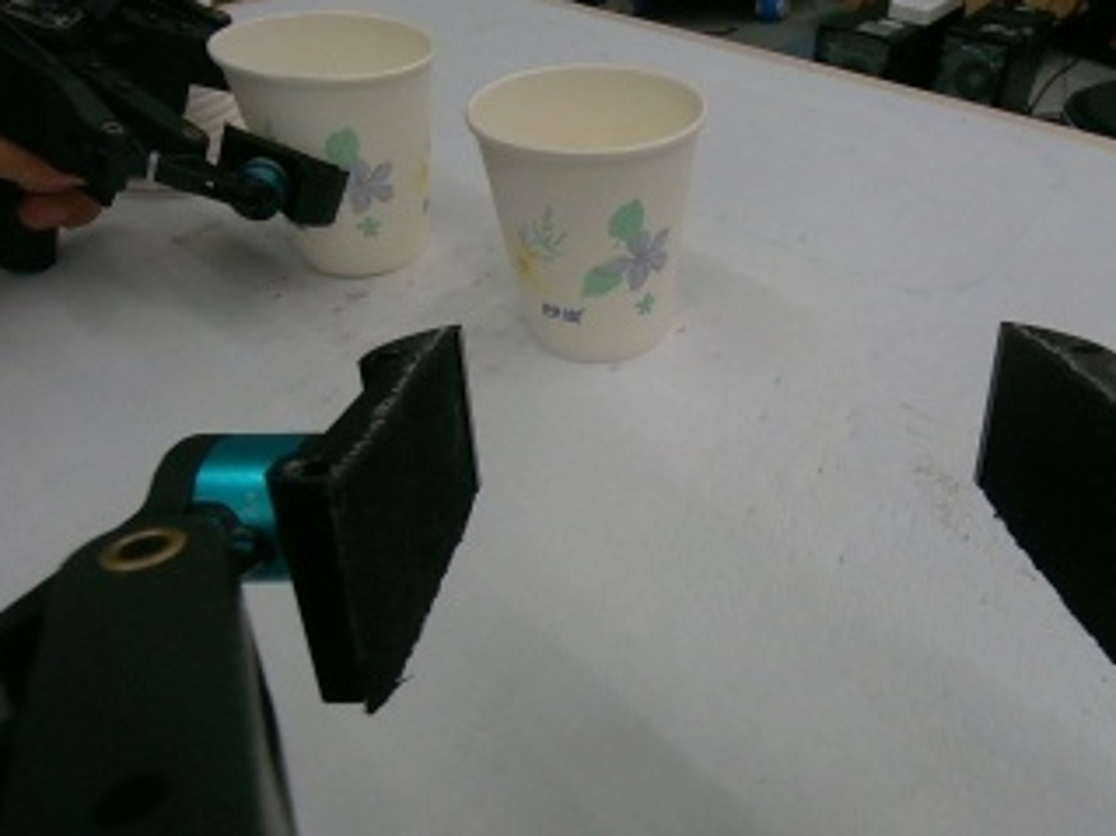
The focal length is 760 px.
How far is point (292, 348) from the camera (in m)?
0.27
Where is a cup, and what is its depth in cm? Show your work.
Location: (582, 127)
Edge pixels: (555, 349), (590, 65)
Size in the image = √((590 − 555)² + (349 − 65)²) = 286 px
True size ≈ 9.7 cm
Distance = focal length × true size ÷ size in the image = 760 × 9.7 ÷ 286 = 25.8 cm
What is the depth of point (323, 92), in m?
0.25
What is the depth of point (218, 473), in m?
0.08
